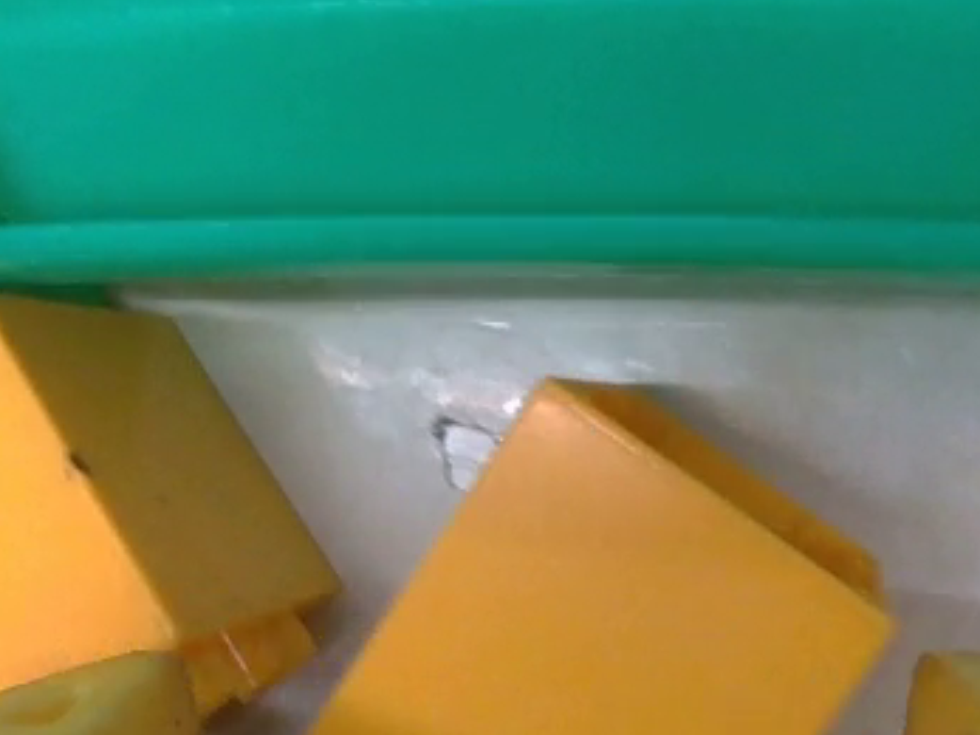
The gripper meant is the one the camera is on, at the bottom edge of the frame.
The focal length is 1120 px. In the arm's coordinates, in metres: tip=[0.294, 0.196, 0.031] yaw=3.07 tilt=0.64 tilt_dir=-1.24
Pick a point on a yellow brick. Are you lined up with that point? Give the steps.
Yellow brick: pixel (40, 501)
Where the gripper would land if lowered straight down: (552, 709)
Gap right in the picture ≈ -0.042 m
Gap up in the picture ≈ 0.017 m
Picture right, in the arm's axes = (cos(yaw), sin(yaw)) = (cos(3.07), sin(3.07)) = (-0.997, 0.072)
Picture up, in the arm's axes = (-sin(yaw), cos(yaw)) = (-0.072, -0.997)
Move = gap right × picture right + gap up × picture up = -0.042 × (-0.997, 0.072) + 0.017 × (-0.072, -0.997) = (0.041, -0.020) m
Target = tip + move = (0.294, 0.196) + (0.041, -0.020) = (0.335, 0.176) m
Length of the move = √(0.041² + (-0.020)²) = 0.046 m
Lined up (within 0.02 m)? 0.046 ≥ 0.02, so no
